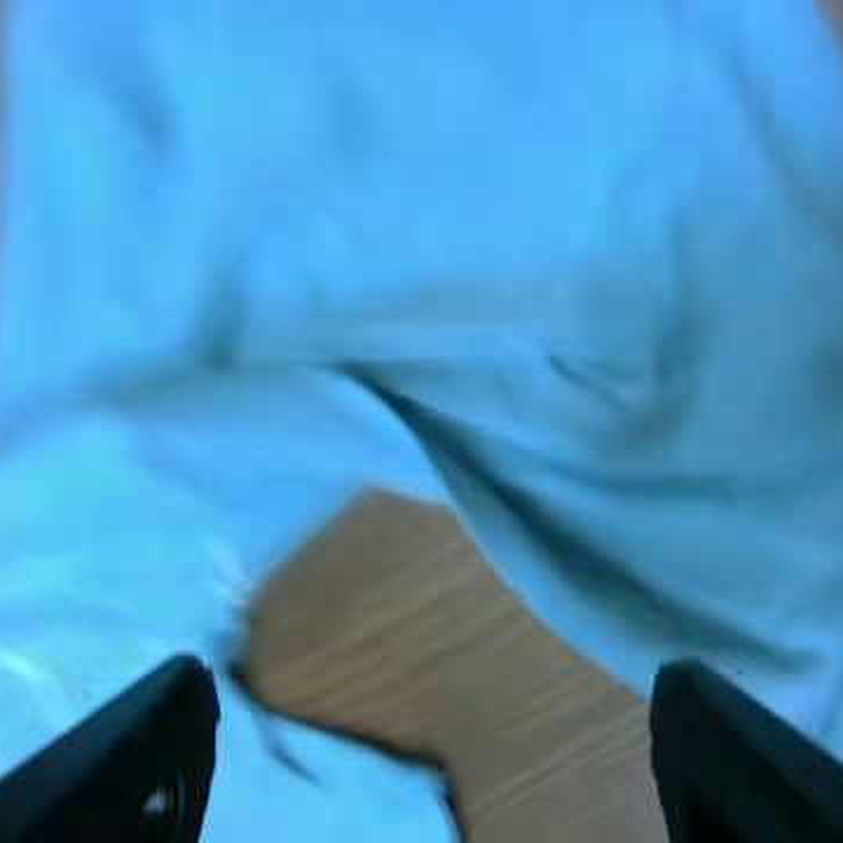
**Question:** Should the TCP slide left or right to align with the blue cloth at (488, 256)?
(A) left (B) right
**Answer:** (B) right

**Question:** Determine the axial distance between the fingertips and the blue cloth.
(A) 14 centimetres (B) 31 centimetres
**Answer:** (A) 14 centimetres

